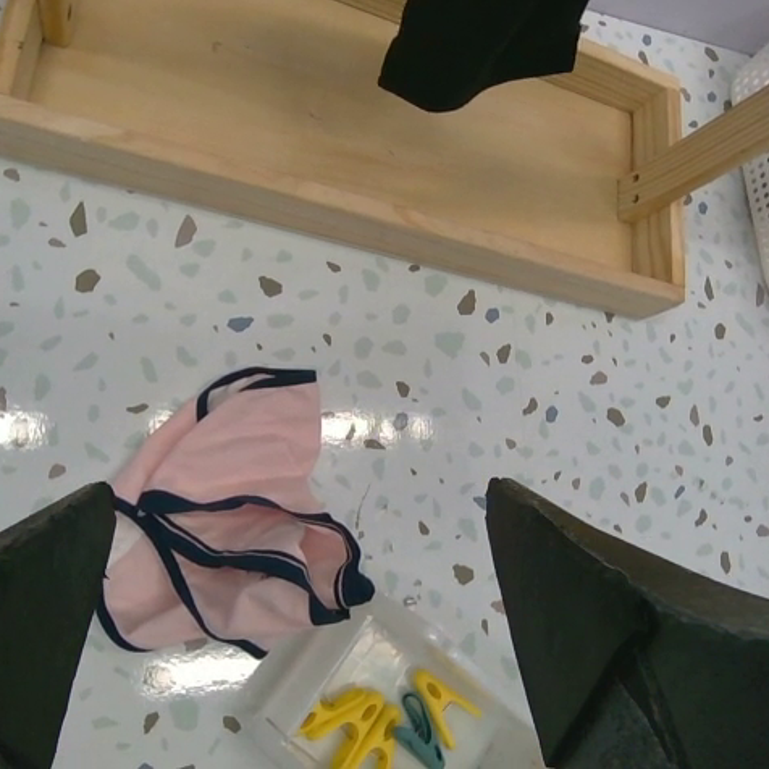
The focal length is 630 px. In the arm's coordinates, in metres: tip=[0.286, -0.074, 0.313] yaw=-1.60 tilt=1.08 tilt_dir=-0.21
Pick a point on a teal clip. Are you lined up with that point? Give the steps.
Teal clip: at (417, 740)
Where the gripper would land if lowered vertically: (181, 510)
Gap right in the image: about 0.169 m
Gap up in the image: about -0.157 m
Image right, in the arm's axes = (cos(yaw), sin(yaw)) = (cos(-1.60), sin(-1.60)) = (-0.029, -1.000)
Image up, in the arm's axes = (-sin(yaw), cos(yaw)) = (1.000, -0.029)
Move = gap right * image right + gap up * image up = 0.169 * (-0.029, -1.000) + (-0.157) * (1.000, -0.029) = (-0.162, -0.164) m
Target = tip + move = (0.286, -0.074) + (-0.162, -0.164) = (0.124, -0.238) m
Distance to move = sqrt((-0.162)^2 + (-0.164)^2) = 0.231 m
Lined up (within 0.02 m)? 0.231 >= 0.02, so no
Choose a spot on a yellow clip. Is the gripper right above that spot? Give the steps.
Yellow clip: at (435, 695)
Where the gripper would land if lowered vertically: (181, 510)
Gap right in the image: about 0.187 m
Gap up in the image: about -0.131 m
Image right, in the arm's axes = (cos(yaw), sin(yaw)) = (cos(-1.60), sin(-1.60)) = (-0.029, -1.000)
Image up, in the arm's axes = (-sin(yaw), cos(yaw)) = (1.000, -0.029)
Move = gap right * image right + gap up * image up = 0.187 * (-0.029, -1.000) + (-0.131) * (1.000, -0.029) = (-0.136, -0.183) m
Target = tip + move = (0.286, -0.074) + (-0.136, -0.183) = (0.150, -0.257) m
Distance to move = sqrt((-0.136)^2 + (-0.183)^2) = 0.228 m
Lined up (within 0.02 m)? 0.228 >= 0.02, so no
